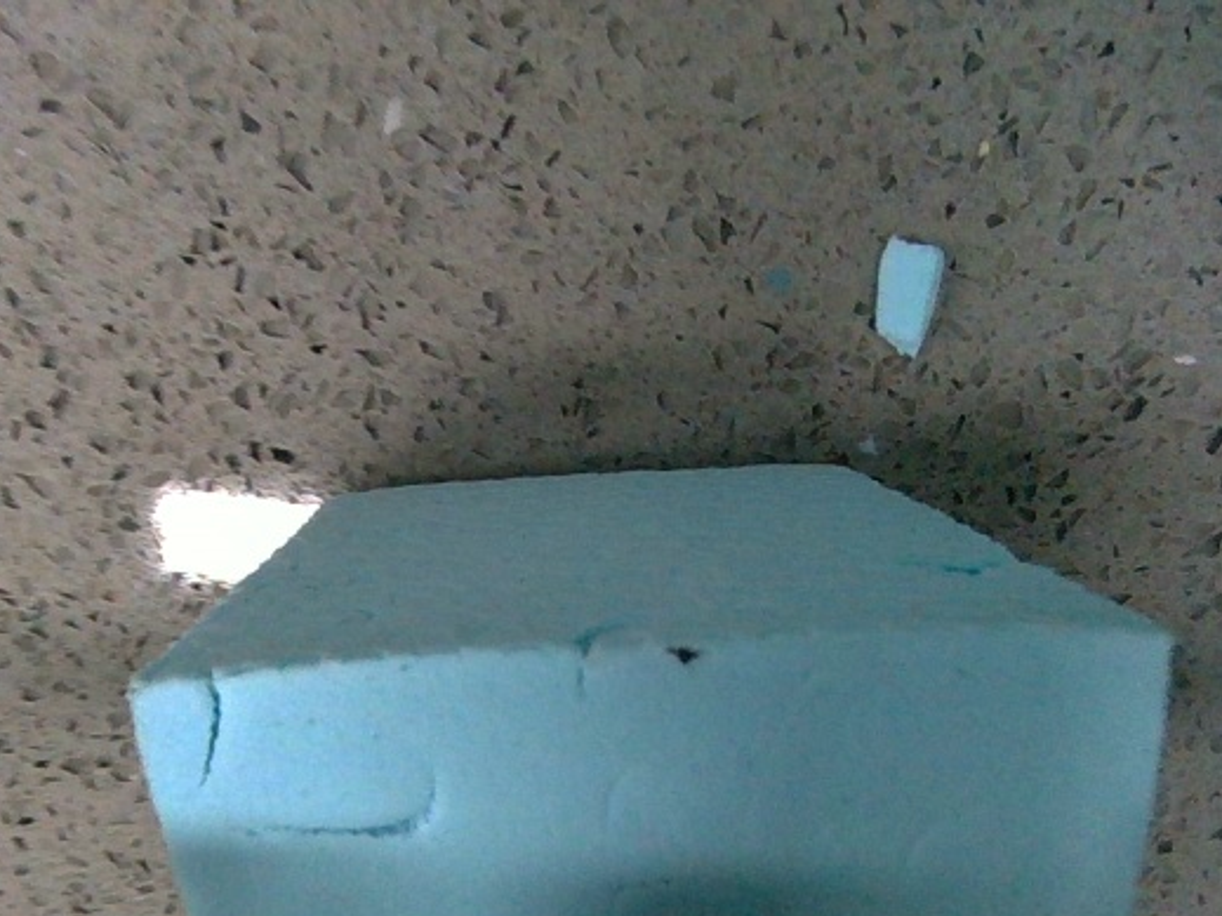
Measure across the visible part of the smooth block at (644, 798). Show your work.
True span ≈ 5.8 cm
Edges: (154, 798), (1150, 798)
Apparent span = 1150 - 154 = 996 px
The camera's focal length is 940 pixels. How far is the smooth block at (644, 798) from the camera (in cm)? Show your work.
Distance = focal length * true span / apparent span = 940 * 5.8 / 996 = 5.5 cm
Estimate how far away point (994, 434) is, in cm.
10.4
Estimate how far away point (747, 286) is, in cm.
10.0
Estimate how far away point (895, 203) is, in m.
0.097
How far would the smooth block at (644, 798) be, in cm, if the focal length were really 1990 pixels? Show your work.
Distance = focal length * true span / apparent span = 1990 * 5.8 / 996 = 11.6 cm
